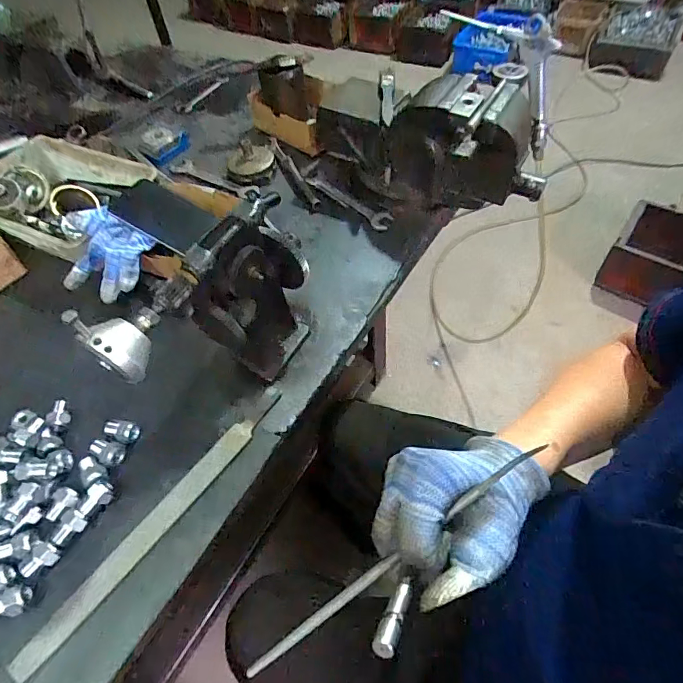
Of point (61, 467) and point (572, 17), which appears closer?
point (61, 467)

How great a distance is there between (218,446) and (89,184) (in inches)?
19.98

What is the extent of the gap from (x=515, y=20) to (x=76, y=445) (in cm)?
262.9

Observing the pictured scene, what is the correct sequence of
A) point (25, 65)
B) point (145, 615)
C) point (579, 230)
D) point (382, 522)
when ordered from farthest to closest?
point (579, 230)
point (25, 65)
point (145, 615)
point (382, 522)

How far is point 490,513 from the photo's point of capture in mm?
243

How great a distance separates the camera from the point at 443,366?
1160 millimetres

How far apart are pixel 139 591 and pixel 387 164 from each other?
56.4 centimetres

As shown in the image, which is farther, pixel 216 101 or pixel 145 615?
pixel 216 101

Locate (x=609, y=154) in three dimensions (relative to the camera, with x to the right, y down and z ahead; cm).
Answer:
(117.3, -81.8, 189.1)

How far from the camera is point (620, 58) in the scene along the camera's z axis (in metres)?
1.86

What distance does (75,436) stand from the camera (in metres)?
0.49

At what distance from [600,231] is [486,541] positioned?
1.58m

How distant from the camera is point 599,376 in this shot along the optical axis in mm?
366

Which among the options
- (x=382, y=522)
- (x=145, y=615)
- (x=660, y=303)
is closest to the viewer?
(x=382, y=522)

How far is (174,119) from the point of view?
803 millimetres

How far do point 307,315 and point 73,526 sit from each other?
31.2 cm

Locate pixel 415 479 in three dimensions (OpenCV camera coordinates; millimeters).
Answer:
(42, 78, 255)

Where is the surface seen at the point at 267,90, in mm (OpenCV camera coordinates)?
(-129, -442, 764)

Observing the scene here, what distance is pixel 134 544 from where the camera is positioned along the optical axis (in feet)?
1.33

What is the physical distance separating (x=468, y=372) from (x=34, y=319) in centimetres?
91.8

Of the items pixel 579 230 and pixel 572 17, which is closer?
pixel 579 230

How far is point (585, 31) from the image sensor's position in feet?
6.07

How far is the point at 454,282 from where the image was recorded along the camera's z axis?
48.90 inches
